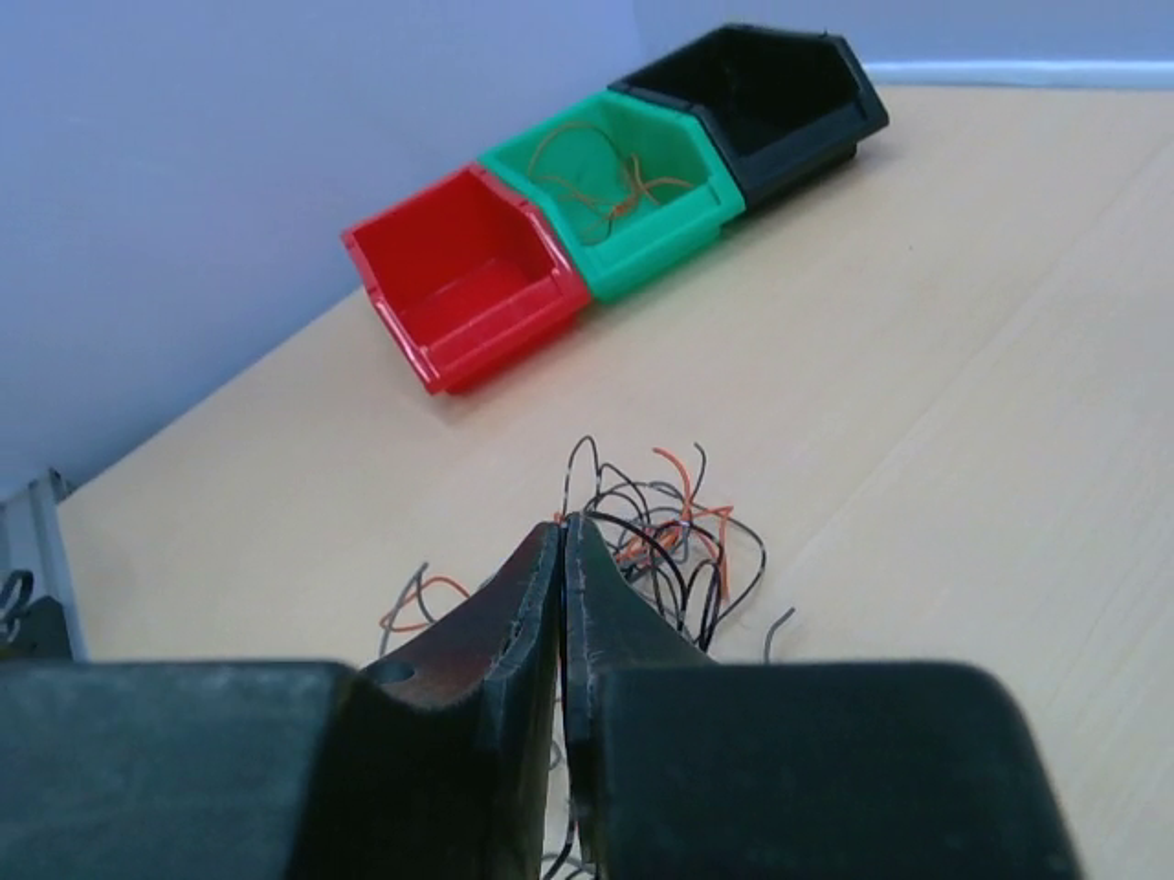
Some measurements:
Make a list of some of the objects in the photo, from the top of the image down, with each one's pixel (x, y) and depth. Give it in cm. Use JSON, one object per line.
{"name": "black plastic bin", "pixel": [782, 109], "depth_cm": 57.3}
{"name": "green plastic bin", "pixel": [630, 187], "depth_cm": 58.6}
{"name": "red plastic bin", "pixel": [465, 274], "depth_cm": 59.4}

